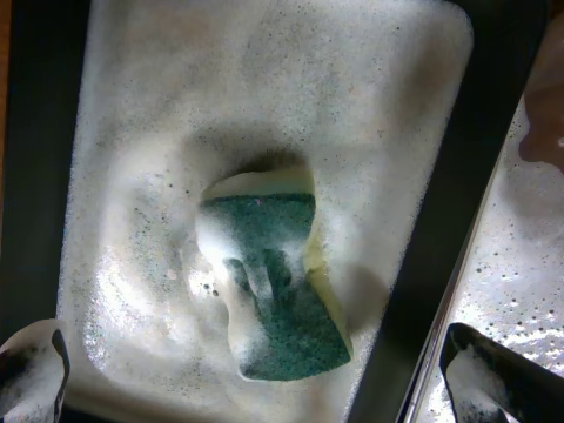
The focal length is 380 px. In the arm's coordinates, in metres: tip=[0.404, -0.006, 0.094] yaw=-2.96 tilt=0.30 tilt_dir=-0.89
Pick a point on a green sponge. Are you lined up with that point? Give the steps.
Green sponge: pixel (280, 299)
Where the gripper would land: (278, 262)
Offset right in the image ≈ 0.001 m
Offset up in the image ≈ -0.016 m
Image right, in the arm's axes = (cos(yaw), sin(yaw)) = (cos(-2.96), sin(-2.96)) = (-0.984, -0.181)
Image up, in the arm's axes = (-sin(yaw), cos(yaw)) = (0.181, -0.984)
Move = offset right × image right + offset up × image up = 0.001 × (-0.984, -0.181) + (-0.016) × (0.181, -0.984) = (-0.004, 0.016) m
Target = tip + move = (0.404, -0.006) + (-0.004, 0.016) = (0.400, 0.010) m
Length of the move = √((-0.004)² + 0.016²) = 0.016 m
Lined up (within 0.02 m)? 0.016 < 0.02, so yes
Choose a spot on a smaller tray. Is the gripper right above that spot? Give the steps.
Smaller tray: pixel (39, 176)
Where the gripper would land: (278, 262)
Offset right in the image ≈ -0.123 m
Offset up in the image ≈ 0.033 m
Image right, in the arm's axes = (cos(yaw), sin(yaw)) = (cos(-2.96), sin(-2.96)) = (-0.984, -0.181)
Image up, in the arm's axes = (-sin(yaw), cos(yaw)) = (0.181, -0.984)
Move = offset right × image right + offset up × image up = -0.123 × (-0.984, -0.181) + 0.033 × (0.181, -0.984) = (0.127, -0.010) m
Target = tip + move = (0.404, -0.006) + (0.127, -0.010) = (0.531, -0.016) m
Length of the move = √(0.127² + (-0.010)²) = 0.127 m
Lined up (within 0.02 m)? 0.127 ≥ 0.02, so no
